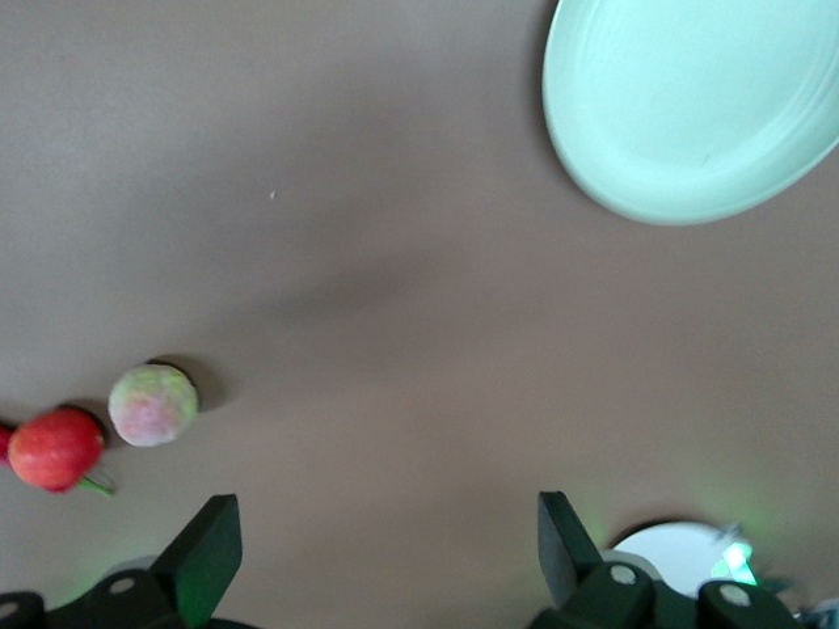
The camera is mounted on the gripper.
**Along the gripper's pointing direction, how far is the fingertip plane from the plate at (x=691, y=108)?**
0.223 meters

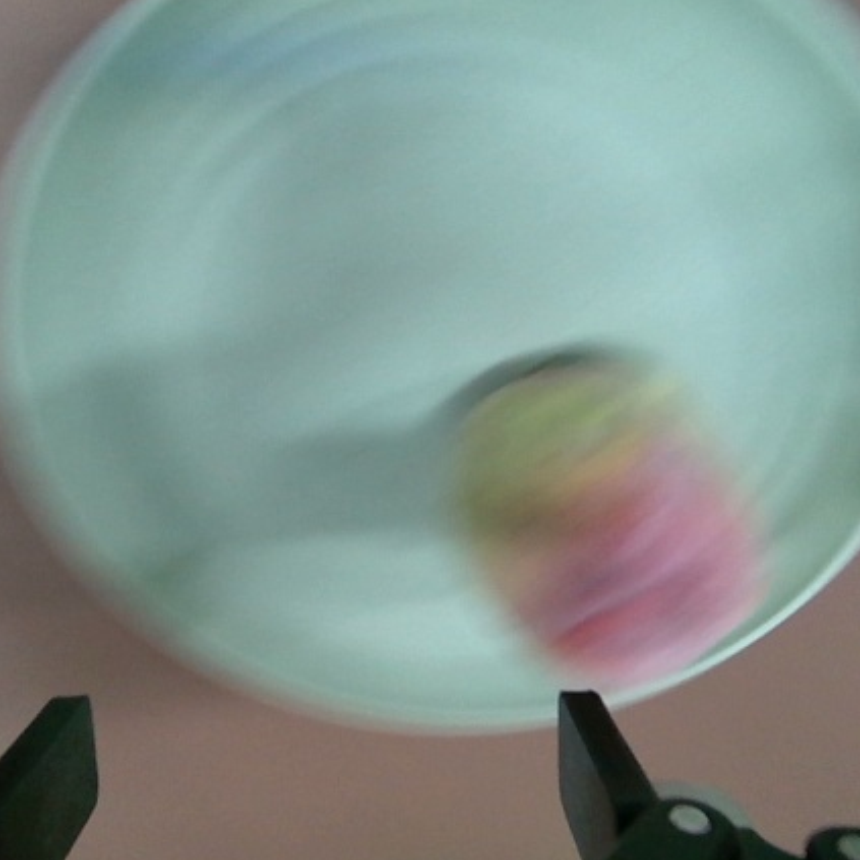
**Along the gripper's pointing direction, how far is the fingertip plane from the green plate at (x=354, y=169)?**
0.039 meters

